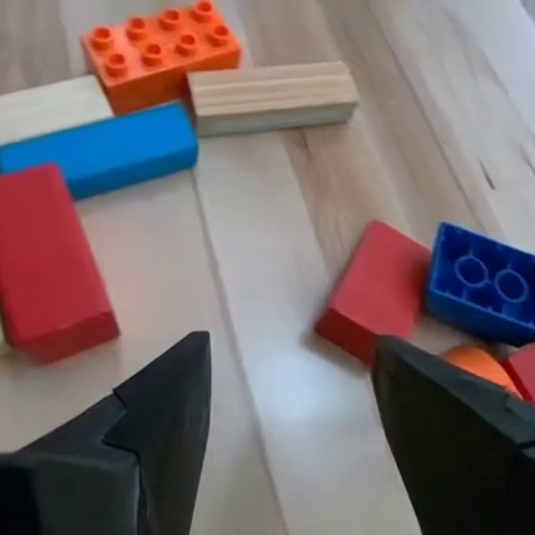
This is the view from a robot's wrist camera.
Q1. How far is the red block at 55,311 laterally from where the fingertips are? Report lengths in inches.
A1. 3 in left, approximately.

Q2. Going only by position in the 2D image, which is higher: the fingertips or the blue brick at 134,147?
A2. In the 2D image, the blue brick at 134,147 appears higher than the fingertips.

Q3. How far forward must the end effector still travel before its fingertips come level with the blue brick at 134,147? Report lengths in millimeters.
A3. It's 101 mm.

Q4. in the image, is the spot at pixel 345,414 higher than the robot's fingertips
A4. No.

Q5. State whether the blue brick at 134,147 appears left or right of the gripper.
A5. Left, no doubt.

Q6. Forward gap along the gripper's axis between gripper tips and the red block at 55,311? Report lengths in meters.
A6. Estimated 0.04 m.

